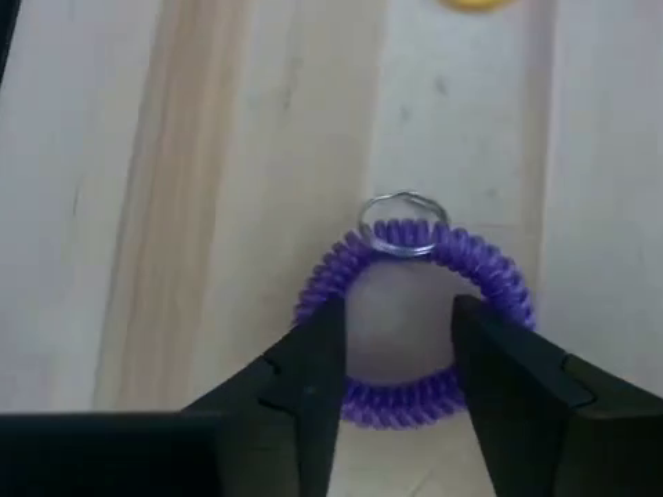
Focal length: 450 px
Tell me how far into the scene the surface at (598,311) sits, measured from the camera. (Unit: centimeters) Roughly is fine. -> about 9 centimeters
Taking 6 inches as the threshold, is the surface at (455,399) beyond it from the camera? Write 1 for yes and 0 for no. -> 0
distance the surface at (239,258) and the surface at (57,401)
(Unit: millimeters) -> about 67 millimeters
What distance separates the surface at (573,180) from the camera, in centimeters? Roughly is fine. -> about 10 centimeters
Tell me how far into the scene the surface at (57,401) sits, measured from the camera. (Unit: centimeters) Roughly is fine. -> about 13 centimeters
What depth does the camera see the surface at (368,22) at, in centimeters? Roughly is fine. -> about 12 centimeters
